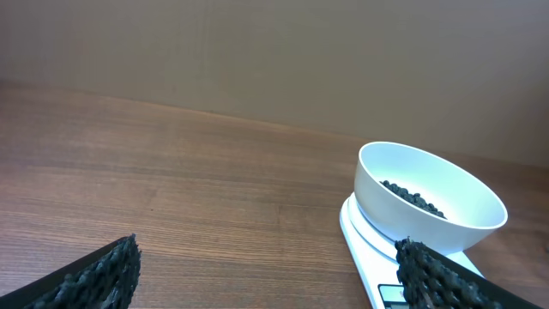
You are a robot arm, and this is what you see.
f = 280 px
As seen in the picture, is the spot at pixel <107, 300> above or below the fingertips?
In the picture, the spot at pixel <107, 300> is below the fingertips.
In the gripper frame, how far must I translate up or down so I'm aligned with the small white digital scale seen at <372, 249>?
It's 16.3 cm down in the gripper's frame.
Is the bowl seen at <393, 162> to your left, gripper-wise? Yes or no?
No
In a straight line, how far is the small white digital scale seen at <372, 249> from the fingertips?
Distance is 25.8 cm.
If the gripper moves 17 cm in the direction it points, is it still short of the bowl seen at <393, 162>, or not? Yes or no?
Yes
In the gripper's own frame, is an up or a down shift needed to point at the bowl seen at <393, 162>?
Move down.
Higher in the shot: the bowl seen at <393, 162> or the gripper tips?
The bowl seen at <393, 162> is higher in the shot.
